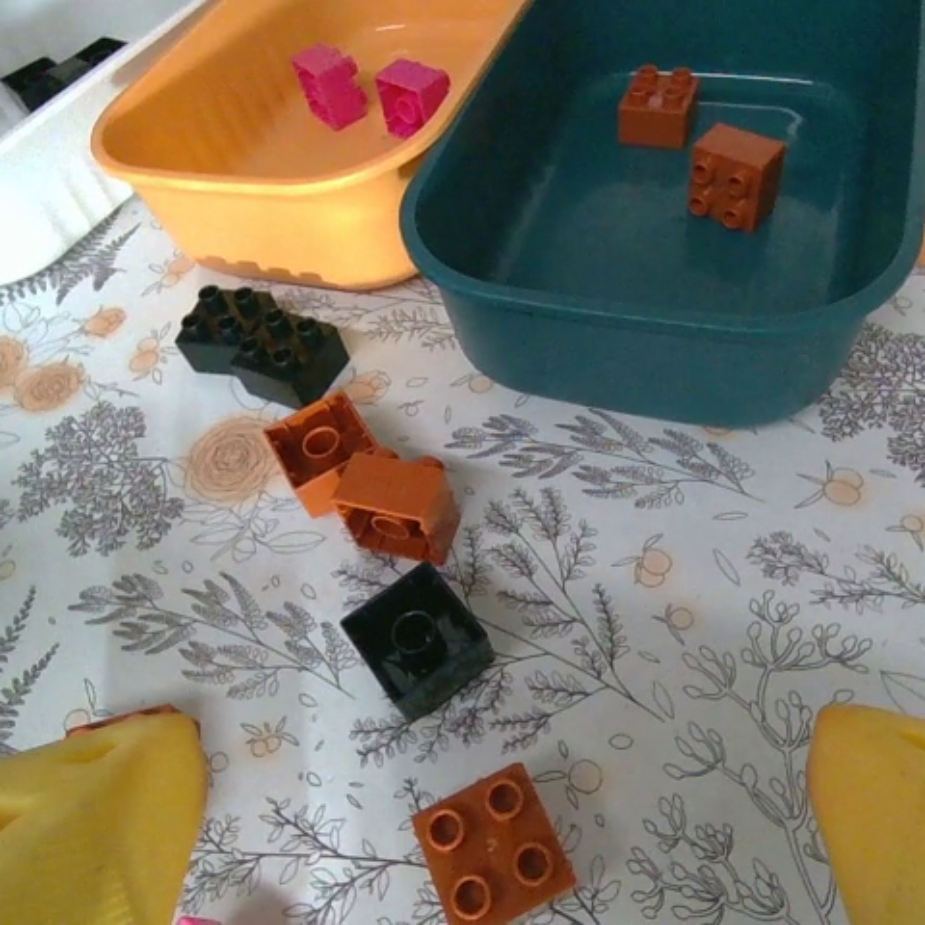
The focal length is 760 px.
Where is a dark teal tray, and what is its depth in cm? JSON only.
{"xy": [571, 261], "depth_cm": 32.1}
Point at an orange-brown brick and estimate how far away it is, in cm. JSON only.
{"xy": [660, 101], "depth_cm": 34.6}
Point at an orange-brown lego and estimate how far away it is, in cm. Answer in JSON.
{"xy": [494, 852], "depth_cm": 18.1}
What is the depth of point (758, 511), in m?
0.246
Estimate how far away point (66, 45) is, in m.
0.466
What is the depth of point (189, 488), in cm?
28.3
